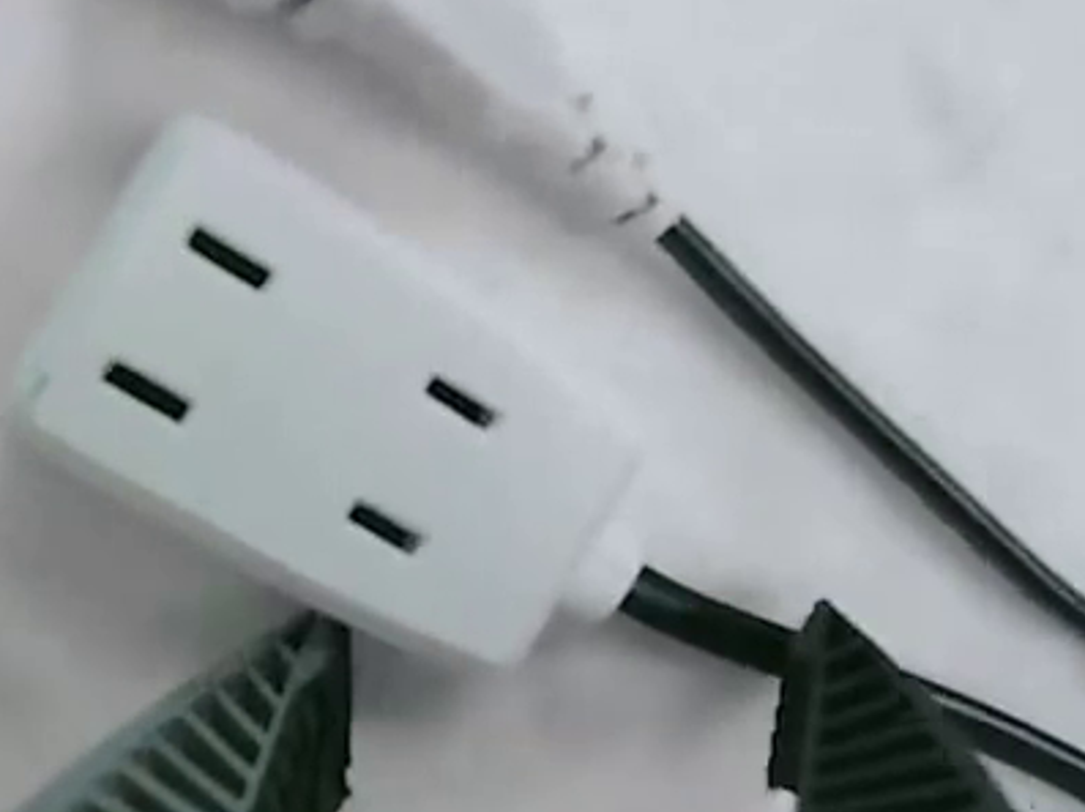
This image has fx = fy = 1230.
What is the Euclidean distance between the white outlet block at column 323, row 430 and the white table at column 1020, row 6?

About 82 millimeters.

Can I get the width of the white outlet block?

About 29 millimeters.

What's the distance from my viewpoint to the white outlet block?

About 97 millimeters.

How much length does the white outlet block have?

About 55 millimeters.

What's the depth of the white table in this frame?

About 122 millimeters.

